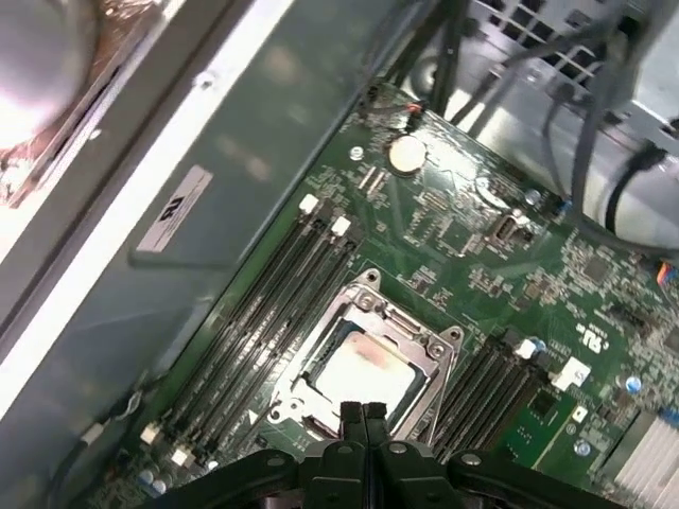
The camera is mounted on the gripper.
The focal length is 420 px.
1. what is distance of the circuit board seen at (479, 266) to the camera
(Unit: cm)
23.3 cm
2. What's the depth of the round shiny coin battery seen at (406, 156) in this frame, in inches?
9.0 in
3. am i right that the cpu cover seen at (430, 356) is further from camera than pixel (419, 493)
yes
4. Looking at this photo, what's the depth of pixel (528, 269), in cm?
23.2 cm
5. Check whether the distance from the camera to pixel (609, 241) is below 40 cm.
yes
